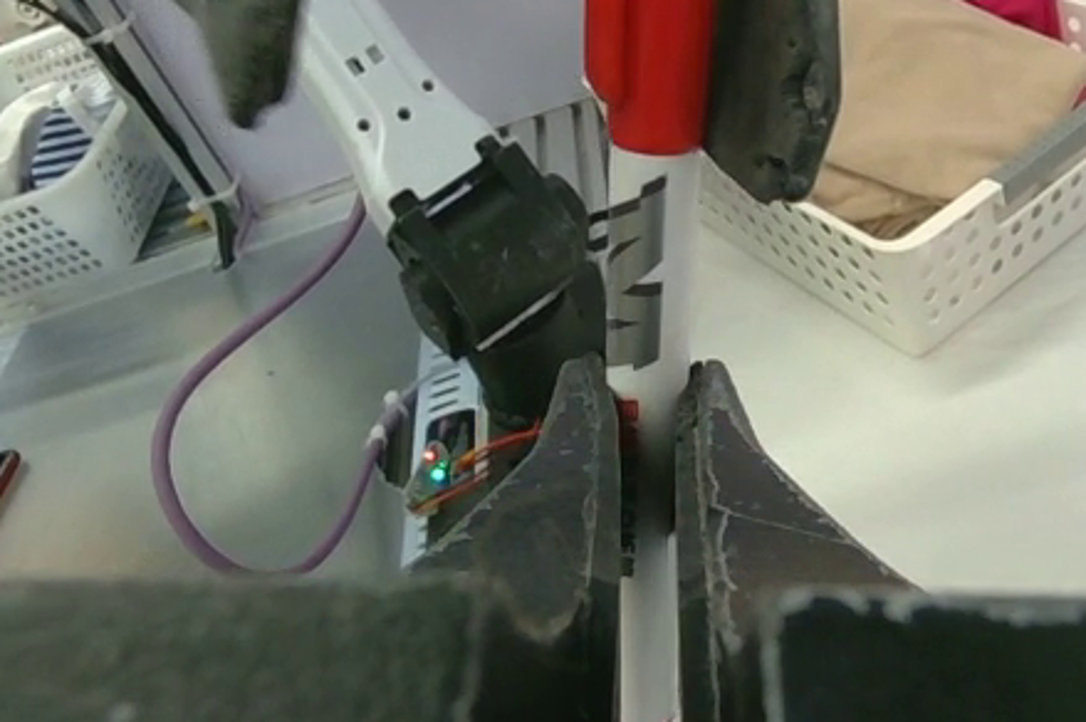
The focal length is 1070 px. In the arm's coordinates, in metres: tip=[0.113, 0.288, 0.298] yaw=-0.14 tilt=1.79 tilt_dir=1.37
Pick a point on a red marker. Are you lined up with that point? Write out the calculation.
Red marker: at (644, 285)
Spot straight below the gripper: below the image
Error right in the image ~ 0.007 m
Error up in the image ~ -0.014 m (as if seen from straight overhead; perspective puts the point's pixel above the landing spot)
Image right, in the arm's axes = (cos(yaw), sin(yaw)) = (cos(-0.14), sin(-0.14)) = (0.990, -0.140)
Image up, in the arm's axes = (-sin(yaw), cos(yaw)) = (0.140, 0.990)
Move = error right * image right + error up * image up = 0.007 * (0.990, -0.140) + (-0.014) * (0.140, 0.990) = (0.005, -0.015) m
Goal = tip + move = (0.113, 0.288) + (0.005, -0.015) = (0.118, 0.273) m
Length of the move = sqrt(0.005**2 + (-0.015)**2) = 0.016 m
Lined up (within 0.02 m)? 0.016 < 0.02, so yes
